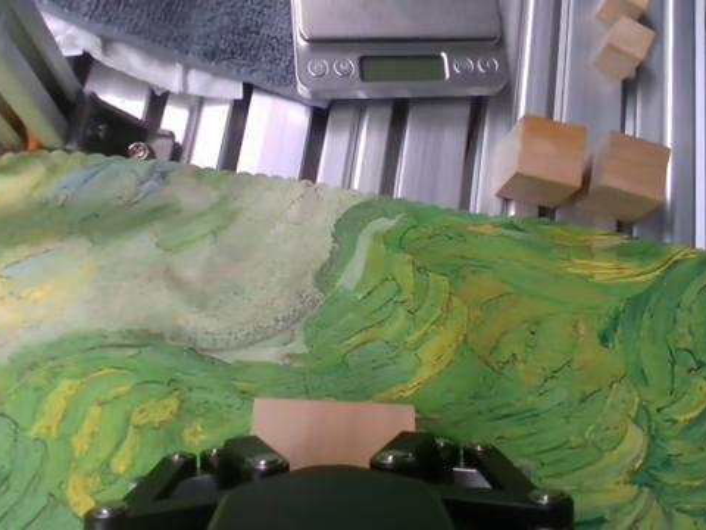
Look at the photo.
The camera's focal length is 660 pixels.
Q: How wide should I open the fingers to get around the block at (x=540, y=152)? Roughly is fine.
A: 4 cm.
